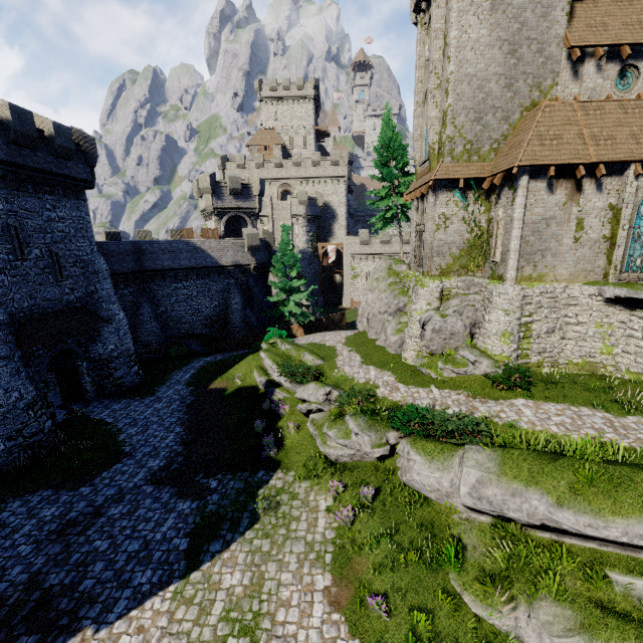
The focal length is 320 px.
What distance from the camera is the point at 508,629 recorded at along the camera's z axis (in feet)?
26.2

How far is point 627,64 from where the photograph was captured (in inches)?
661

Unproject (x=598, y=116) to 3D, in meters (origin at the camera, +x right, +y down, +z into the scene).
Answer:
(13.49, -10.01, 15.66)

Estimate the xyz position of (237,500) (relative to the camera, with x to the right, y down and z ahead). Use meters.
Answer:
(-3.28, 7.00, 12.55)

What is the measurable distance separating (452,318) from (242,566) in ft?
47.8

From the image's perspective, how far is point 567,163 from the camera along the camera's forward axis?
14828mm

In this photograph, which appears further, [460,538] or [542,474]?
[460,538]

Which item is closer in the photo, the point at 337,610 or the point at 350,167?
the point at 337,610

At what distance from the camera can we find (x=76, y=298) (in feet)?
67.9

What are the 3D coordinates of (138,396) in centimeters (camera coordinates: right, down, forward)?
(-1266, 517, 2220)

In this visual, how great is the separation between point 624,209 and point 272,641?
21920 millimetres

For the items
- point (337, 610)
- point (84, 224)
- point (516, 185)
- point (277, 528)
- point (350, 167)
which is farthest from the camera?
point (350, 167)

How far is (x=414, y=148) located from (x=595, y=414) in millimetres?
18844

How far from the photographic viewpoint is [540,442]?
37.2 ft

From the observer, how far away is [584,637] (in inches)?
276

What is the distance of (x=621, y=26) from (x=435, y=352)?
62.8ft

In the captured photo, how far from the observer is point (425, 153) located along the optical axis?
21.3 metres

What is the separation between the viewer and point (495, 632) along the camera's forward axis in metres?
7.99

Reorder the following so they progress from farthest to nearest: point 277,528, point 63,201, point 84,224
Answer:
point 84,224 > point 63,201 > point 277,528

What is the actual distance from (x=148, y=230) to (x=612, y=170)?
3539 centimetres

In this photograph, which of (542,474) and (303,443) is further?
(303,443)

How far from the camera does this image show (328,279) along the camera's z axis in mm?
55812

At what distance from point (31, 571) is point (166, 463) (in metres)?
5.52
